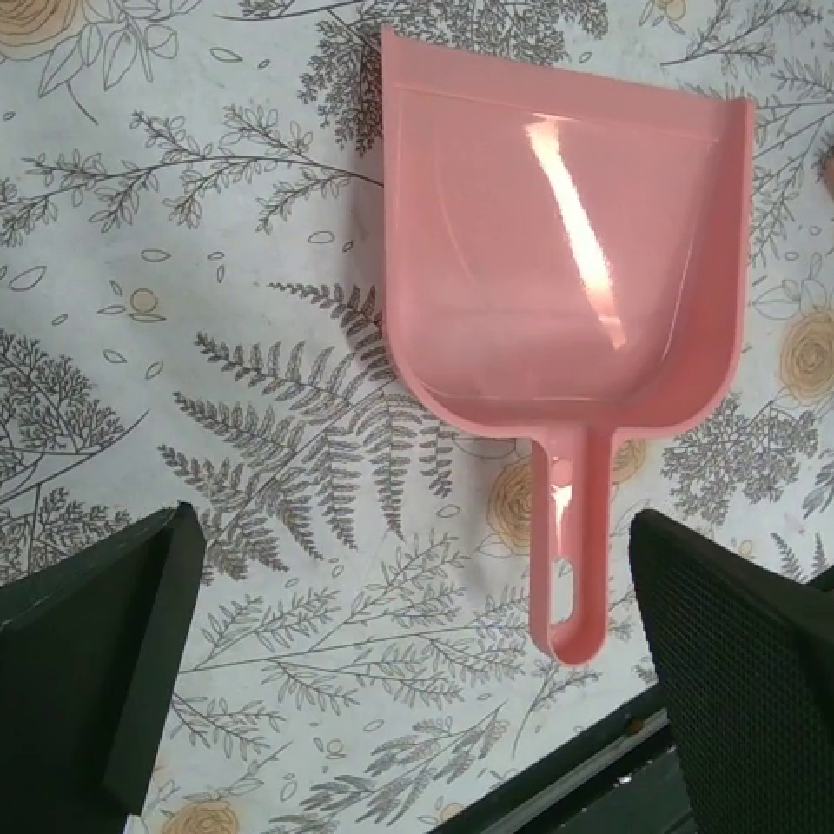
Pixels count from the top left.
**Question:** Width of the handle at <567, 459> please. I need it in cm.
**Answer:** ~2.7 centimetres

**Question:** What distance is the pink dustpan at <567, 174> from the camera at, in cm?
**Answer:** ~26.7 centimetres

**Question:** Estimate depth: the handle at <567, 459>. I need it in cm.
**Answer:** ~25.9 centimetres

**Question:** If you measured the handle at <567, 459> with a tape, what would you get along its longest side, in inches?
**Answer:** ~3.1 inches

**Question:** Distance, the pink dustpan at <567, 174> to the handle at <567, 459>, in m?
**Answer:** ~0.102 metres

